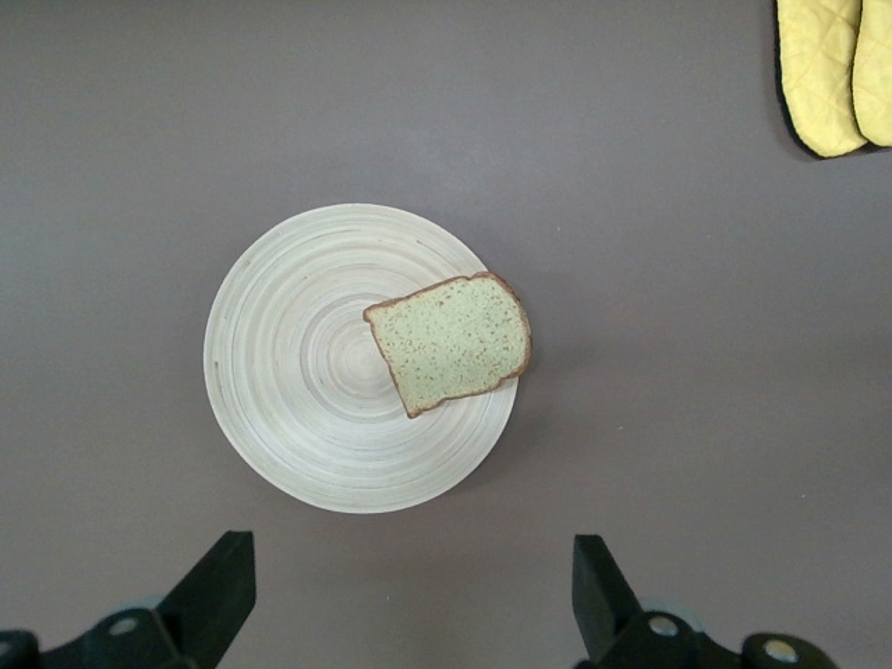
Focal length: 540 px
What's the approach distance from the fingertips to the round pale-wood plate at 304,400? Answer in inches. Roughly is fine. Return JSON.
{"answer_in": 15}
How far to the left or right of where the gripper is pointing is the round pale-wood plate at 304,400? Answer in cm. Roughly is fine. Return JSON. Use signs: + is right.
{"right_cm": -14}
